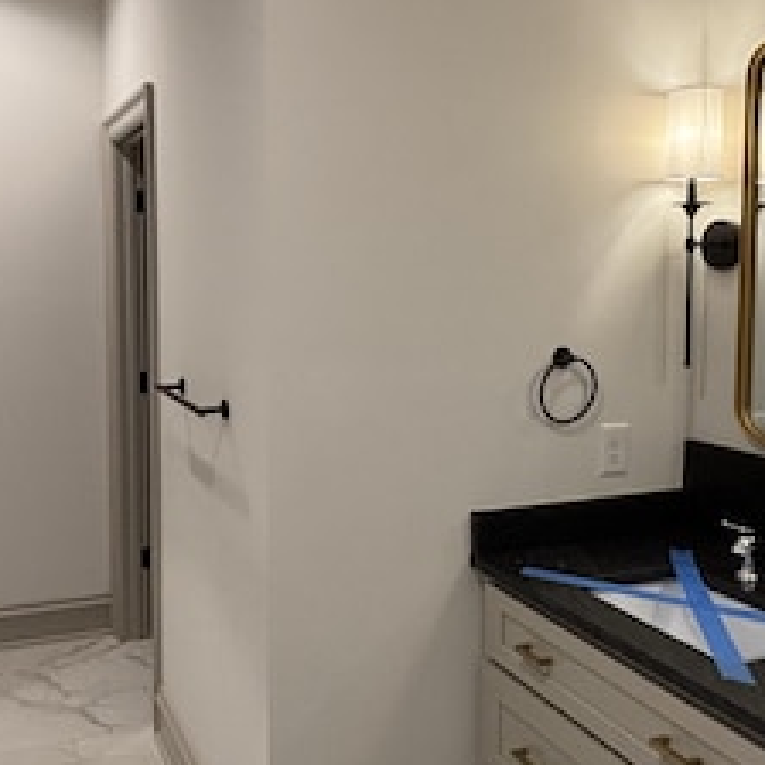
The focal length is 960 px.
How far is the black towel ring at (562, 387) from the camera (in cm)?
225.6
